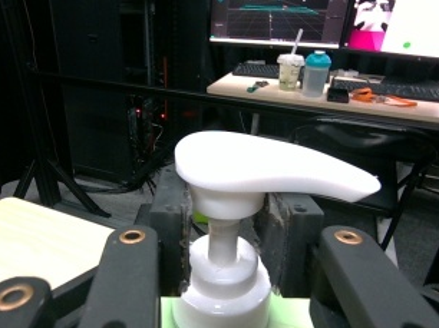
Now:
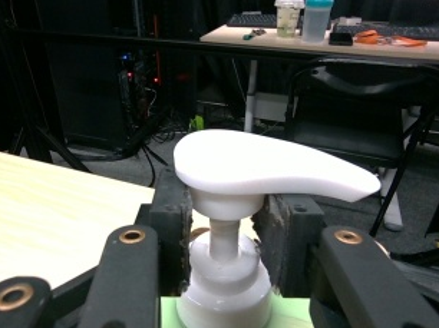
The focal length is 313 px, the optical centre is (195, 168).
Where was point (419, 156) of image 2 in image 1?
[416, 200]
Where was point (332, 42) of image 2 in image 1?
[330, 97]
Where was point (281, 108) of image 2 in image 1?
hidden
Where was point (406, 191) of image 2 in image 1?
[403, 236]
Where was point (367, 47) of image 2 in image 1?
[362, 105]
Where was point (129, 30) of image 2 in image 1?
[140, 70]
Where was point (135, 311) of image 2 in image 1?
on the gripper
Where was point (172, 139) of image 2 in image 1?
hidden
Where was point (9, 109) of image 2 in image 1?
[22, 141]
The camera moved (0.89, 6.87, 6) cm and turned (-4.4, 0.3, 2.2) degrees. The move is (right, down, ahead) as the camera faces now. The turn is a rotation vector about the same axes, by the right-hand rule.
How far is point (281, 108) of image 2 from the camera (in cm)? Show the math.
In image 1: hidden, so can't triangulate
Estimated depth ≈ 166.3 cm
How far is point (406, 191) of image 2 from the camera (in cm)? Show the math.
In image 1: (403, 236)
Lens distortion: small
Corrected for the turn = (403, 236) rotated by (4.4, -0.3, -2.2) degrees = (400, 203)
Parallax in y = 203 - 191 = 12 px
Pixels from centre = 203 - 168 = 35 px
Depth = (focal length × move down - pixels from centre × move ahead) / parallax = (313 × 6.87 - 35 × 6) / 12 = (2150.31 - 210) / 12 = 1940.31 / 12 = 161.7 cm
